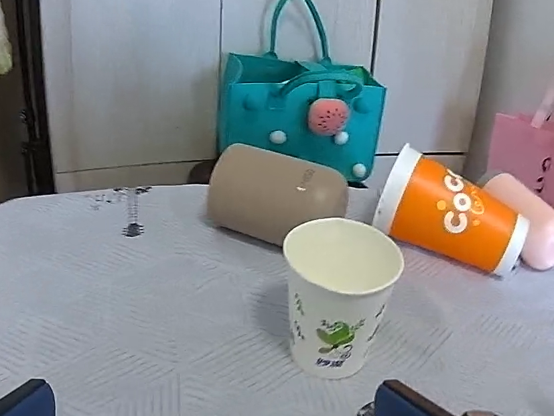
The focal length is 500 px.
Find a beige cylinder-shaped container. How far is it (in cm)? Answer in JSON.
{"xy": [260, 193], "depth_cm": 39.5}
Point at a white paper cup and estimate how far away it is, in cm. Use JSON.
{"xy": [345, 266], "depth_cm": 28.7}
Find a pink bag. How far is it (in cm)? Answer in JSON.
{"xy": [550, 157], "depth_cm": 83.2}
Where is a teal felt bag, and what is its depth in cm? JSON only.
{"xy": [316, 111], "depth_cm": 80.6}
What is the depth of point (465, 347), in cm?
32.6
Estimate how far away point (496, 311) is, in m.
0.362
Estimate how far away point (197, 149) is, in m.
1.040
